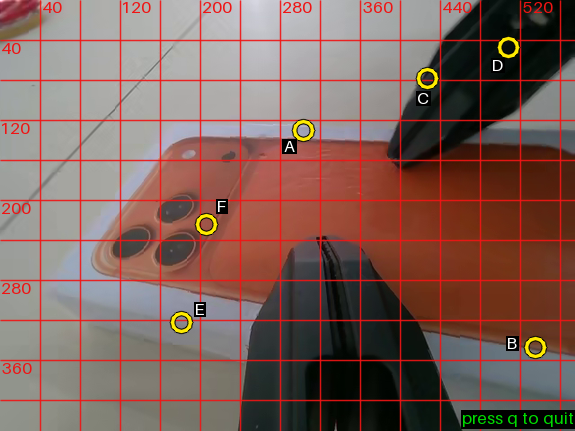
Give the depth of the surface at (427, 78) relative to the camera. 4.6 in.
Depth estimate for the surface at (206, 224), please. 5.1 in.
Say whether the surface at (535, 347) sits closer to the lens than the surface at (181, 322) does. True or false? True.
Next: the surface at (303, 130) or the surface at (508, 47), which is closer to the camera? The surface at (508, 47).
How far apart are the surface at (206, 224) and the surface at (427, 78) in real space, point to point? 3.6 in.
